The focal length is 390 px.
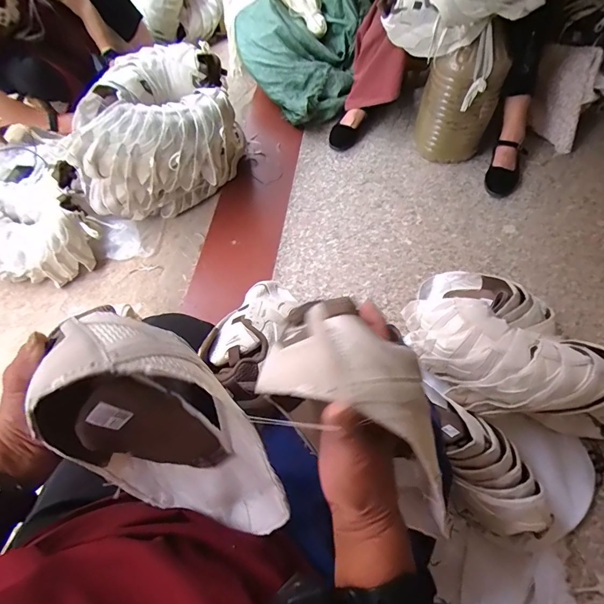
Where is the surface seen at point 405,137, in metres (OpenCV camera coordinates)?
(0.335, -0.529, 1.260)

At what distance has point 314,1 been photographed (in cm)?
125.8

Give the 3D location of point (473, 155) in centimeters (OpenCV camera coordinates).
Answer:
(52.1, -44.5, 118.8)

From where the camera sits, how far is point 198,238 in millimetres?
1152

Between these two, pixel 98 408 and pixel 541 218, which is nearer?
pixel 98 408

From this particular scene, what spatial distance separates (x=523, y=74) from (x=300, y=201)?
661 millimetres

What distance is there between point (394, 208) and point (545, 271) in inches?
16.69

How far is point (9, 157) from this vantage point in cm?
179.7

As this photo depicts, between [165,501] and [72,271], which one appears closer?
[165,501]

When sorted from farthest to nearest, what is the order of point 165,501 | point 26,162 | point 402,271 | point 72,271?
point 26,162 → point 72,271 → point 402,271 → point 165,501

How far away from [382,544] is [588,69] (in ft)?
4.463

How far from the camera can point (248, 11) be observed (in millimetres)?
1278

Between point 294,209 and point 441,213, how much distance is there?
419 mm

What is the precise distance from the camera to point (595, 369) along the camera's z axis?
2.051 feet

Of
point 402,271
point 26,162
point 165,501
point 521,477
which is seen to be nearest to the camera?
point 165,501

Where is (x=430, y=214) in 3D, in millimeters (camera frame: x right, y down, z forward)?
(364, -249, 1110)

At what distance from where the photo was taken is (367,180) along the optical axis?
3.887 ft

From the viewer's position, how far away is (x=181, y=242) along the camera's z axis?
3.810 feet

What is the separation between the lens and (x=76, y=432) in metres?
0.298

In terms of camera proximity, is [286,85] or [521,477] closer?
[521,477]

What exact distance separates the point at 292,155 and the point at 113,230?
610mm

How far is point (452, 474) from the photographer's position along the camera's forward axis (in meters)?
0.682

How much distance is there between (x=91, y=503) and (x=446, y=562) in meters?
0.619
